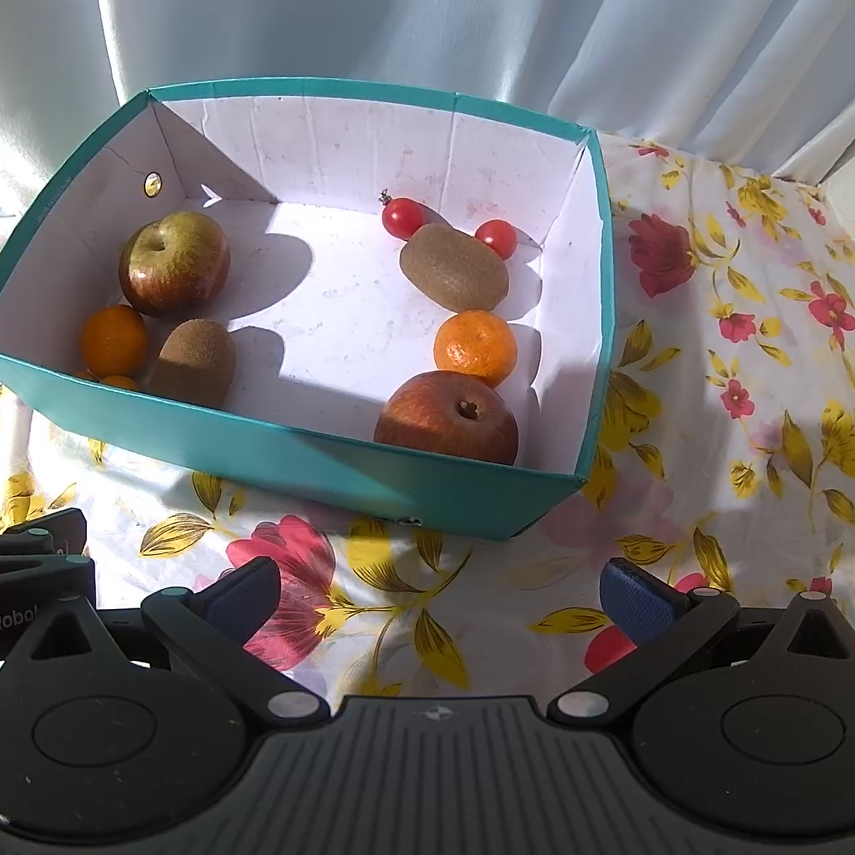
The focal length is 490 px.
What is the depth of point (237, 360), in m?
0.27
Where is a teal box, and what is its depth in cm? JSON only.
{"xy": [291, 162], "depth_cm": 27.6}
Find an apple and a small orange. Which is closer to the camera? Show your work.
Apple: pixel (452, 414), depth ~ 21.0 cm
Small orange: pixel (473, 342), depth ~ 24.7 cm
Comparison: 21.0 < 24.7
Answer: apple
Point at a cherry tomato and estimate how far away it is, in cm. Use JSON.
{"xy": [496, 233], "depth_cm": 29.1}
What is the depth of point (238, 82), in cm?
21.5
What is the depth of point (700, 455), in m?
0.27
